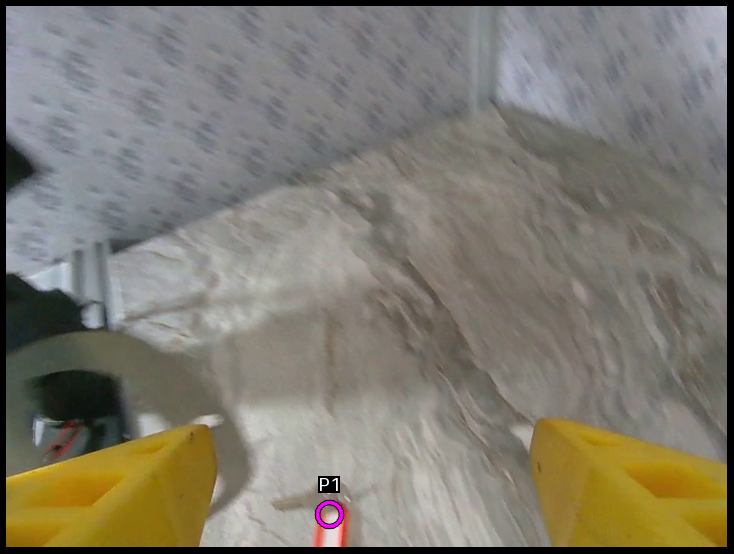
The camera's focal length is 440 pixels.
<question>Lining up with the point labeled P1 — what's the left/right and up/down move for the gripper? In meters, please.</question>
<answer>left: 0.029 m, down: 0.232 m</answer>
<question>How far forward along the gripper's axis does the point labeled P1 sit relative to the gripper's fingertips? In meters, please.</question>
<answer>0.153 m</answer>
